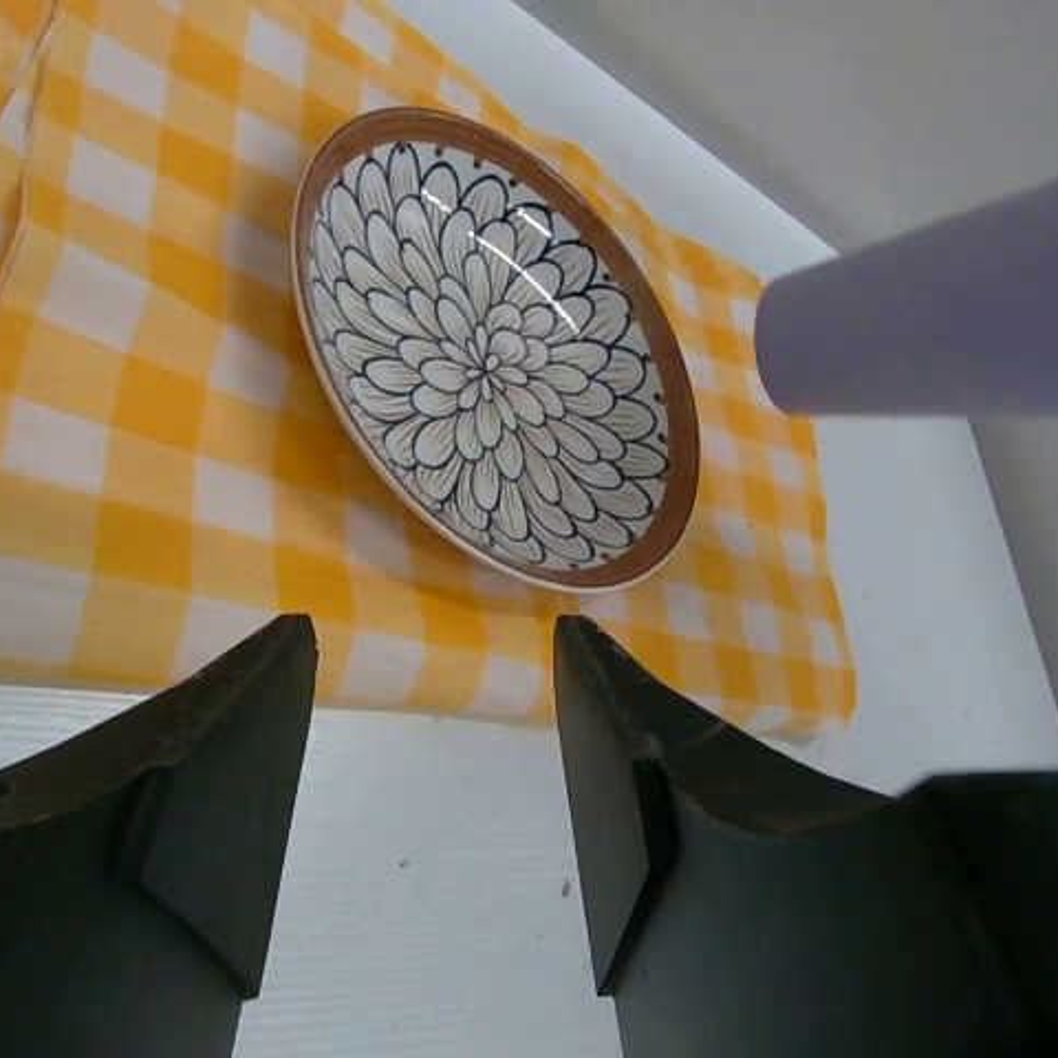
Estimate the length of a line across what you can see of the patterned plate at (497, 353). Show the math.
Real span ≈ 20.1 cm
Edges: (344, 126), (644, 576)
Span in the image = √((644 - 344)² + (576 - 126)²) = 541 px
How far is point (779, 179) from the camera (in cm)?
66.7
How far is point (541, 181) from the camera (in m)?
0.386
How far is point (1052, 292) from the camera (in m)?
0.281
